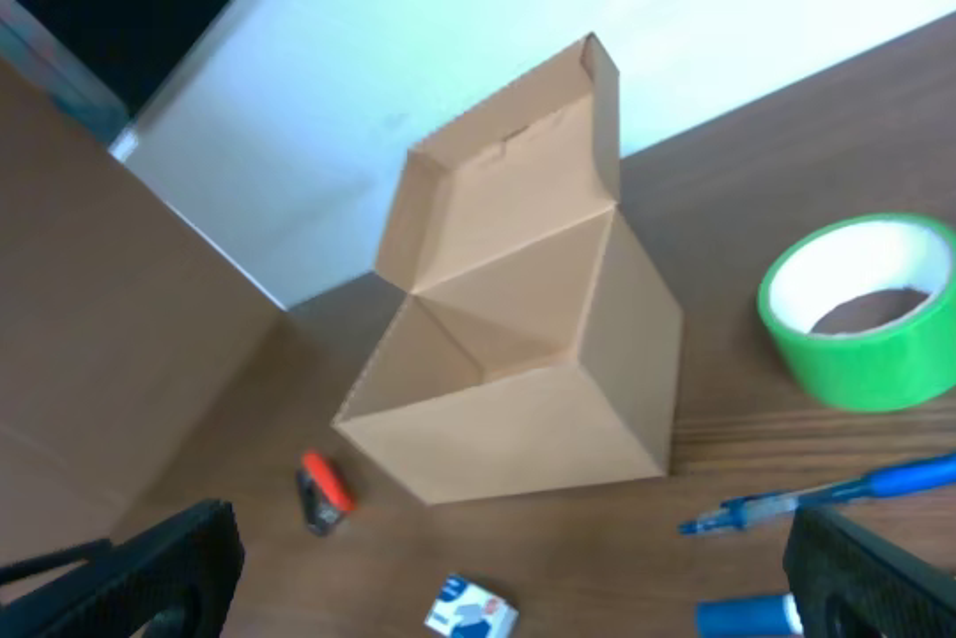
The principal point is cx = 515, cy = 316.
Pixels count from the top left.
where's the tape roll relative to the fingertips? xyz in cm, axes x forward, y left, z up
16.0, -16.4, 1.2
